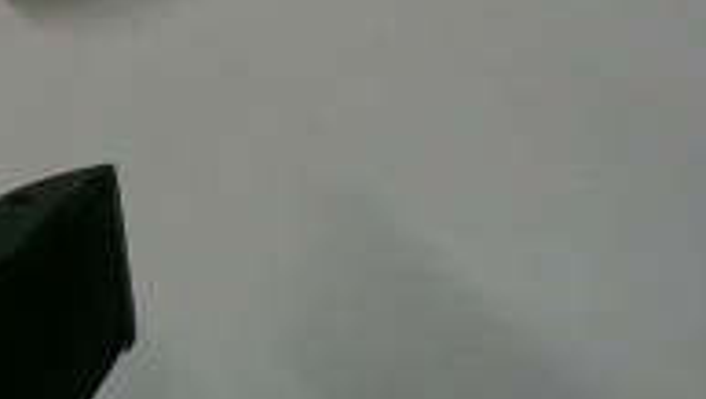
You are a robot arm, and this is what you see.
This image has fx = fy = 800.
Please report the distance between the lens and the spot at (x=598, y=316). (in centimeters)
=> 11.3
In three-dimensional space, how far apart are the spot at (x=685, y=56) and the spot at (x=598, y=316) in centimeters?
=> 5.2
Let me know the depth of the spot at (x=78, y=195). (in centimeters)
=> 8.5
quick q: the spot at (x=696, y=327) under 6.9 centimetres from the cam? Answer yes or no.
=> no
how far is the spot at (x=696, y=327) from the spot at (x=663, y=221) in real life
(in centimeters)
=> 1.7
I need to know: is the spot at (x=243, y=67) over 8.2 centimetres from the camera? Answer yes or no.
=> yes
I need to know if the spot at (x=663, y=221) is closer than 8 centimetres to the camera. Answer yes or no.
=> no
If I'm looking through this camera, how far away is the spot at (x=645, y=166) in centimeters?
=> 12.4
